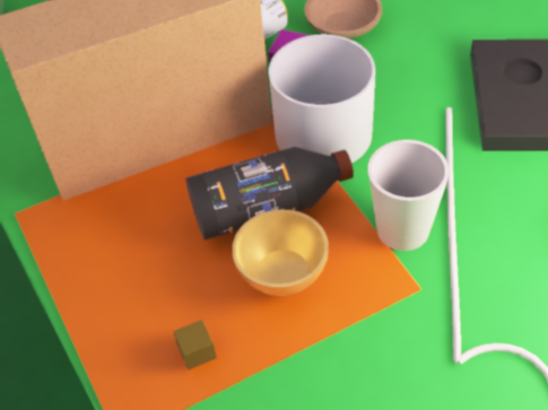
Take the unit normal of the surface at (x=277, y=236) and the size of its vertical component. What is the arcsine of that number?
31°.
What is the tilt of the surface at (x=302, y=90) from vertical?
1°.
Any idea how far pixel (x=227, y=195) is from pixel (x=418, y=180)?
18 cm.
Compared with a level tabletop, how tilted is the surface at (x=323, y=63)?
90°.
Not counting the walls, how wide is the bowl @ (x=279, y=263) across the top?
8 cm.
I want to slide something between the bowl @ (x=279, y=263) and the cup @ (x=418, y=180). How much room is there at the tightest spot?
5 cm.
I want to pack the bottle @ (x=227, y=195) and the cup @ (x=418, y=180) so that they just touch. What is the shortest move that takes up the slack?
4 cm.
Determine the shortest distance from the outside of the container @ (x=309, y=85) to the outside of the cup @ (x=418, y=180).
6 cm.
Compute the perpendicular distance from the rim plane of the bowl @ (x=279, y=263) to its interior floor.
4 cm.
